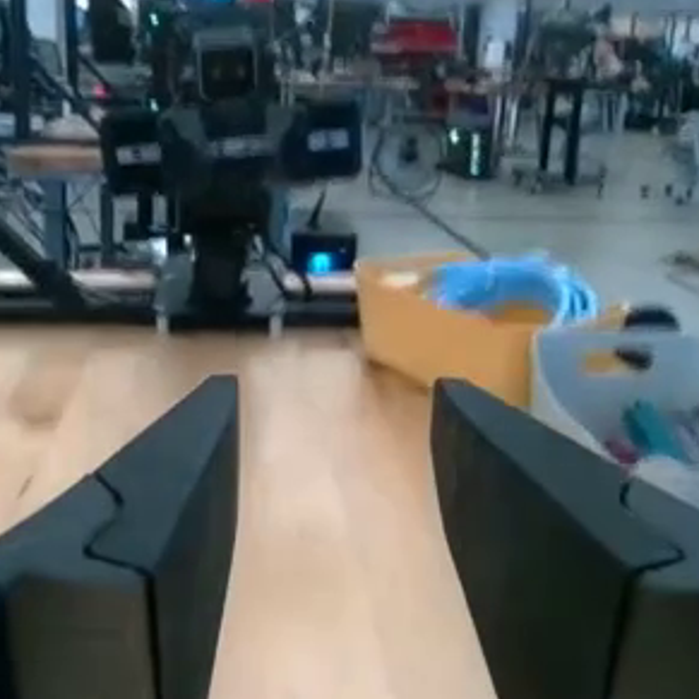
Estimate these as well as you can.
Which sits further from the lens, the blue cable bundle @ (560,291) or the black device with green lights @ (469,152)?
The black device with green lights.
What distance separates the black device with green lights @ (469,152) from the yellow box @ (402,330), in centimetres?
~509.8 cm.
